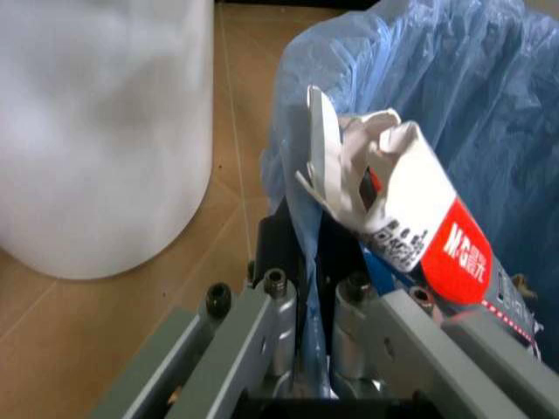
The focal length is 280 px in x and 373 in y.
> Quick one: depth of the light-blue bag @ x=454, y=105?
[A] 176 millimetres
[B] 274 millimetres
A
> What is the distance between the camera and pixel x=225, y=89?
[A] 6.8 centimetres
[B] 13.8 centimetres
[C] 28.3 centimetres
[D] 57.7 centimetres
D
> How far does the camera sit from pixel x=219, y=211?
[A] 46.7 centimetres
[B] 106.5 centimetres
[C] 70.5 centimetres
A
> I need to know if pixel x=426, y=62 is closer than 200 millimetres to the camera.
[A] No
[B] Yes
B
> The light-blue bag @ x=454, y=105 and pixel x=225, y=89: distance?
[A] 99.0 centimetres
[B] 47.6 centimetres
B
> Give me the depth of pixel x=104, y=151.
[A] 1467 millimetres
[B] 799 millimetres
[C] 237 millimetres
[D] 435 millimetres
C
